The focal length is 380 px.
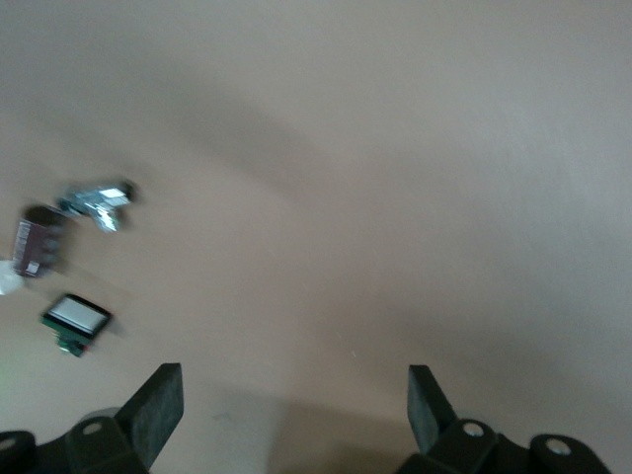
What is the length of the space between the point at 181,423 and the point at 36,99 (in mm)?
354

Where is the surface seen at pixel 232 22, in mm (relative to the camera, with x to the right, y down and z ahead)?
(-59, -150, 259)

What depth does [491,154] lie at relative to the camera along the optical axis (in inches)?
10.93

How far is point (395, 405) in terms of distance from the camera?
39.0 centimetres

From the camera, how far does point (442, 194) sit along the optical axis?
29.4 centimetres

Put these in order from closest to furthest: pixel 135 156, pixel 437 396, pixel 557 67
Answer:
1. pixel 437 396
2. pixel 557 67
3. pixel 135 156

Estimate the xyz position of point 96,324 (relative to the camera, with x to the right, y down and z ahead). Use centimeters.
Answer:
(-21.2, 7.9, 36.1)

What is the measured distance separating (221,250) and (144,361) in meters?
0.168

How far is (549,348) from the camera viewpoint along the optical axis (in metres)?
0.342

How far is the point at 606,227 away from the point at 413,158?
159 mm

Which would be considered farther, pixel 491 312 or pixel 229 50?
pixel 491 312

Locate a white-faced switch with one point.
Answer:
(75, 320)

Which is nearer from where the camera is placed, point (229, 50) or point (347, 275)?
point (229, 50)

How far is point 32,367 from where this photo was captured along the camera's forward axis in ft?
1.388

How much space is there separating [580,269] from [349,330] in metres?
0.199

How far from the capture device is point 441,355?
0.358 metres

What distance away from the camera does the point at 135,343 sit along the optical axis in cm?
39.1

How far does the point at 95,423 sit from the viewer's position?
0.343 feet
